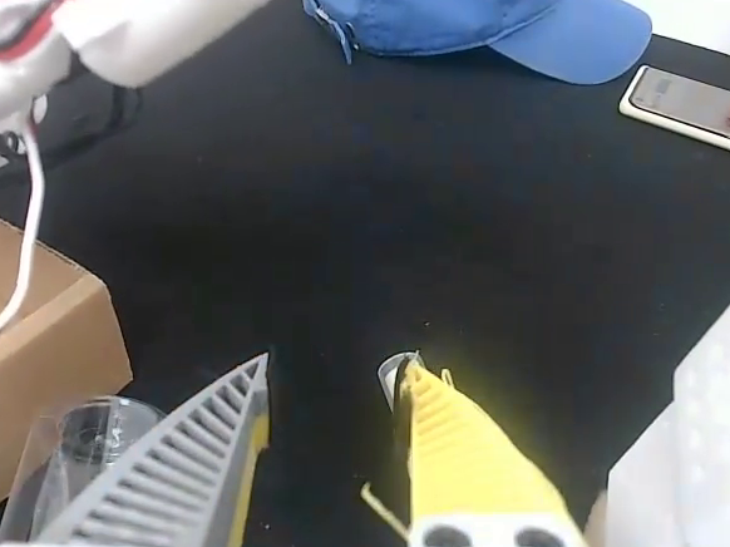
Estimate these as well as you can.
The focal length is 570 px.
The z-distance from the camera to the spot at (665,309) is 27.8 cm.
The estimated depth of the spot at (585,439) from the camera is 22.2 cm.
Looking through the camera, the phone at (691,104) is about 42.5 cm away.
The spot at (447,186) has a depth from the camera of 34.0 cm.
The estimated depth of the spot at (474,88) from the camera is 43.2 cm.
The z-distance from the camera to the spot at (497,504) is 8.7 cm.
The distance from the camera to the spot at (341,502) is 19.6 cm.
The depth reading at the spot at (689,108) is 42.0 cm.
